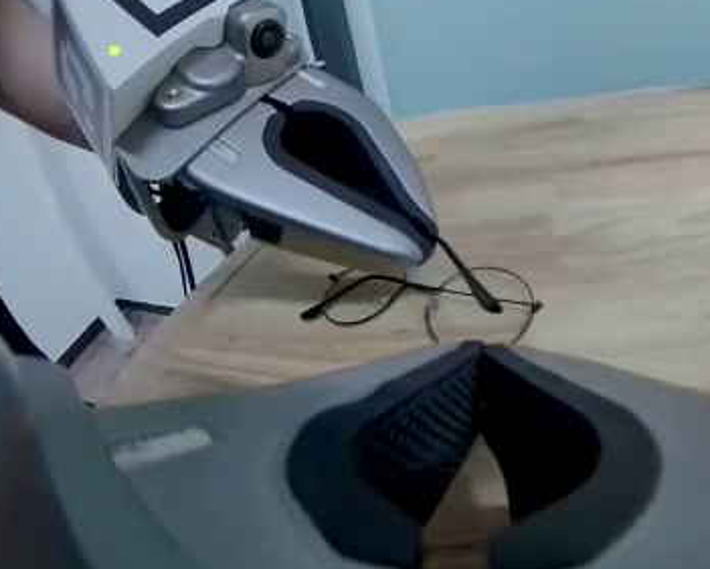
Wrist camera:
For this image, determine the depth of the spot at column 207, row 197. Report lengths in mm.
127 mm
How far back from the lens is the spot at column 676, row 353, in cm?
8.5 cm
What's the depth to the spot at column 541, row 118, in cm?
37.7 cm
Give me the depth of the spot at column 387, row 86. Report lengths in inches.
36.2 in
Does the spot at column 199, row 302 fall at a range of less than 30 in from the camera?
yes
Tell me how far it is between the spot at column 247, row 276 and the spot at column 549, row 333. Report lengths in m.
0.230 m
